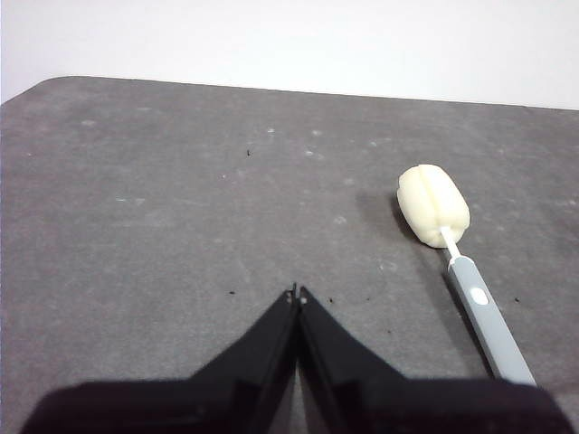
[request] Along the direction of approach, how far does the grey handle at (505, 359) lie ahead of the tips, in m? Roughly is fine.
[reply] 0.10 m
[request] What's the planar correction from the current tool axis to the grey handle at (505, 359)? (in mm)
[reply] 128 mm right, 101 mm down
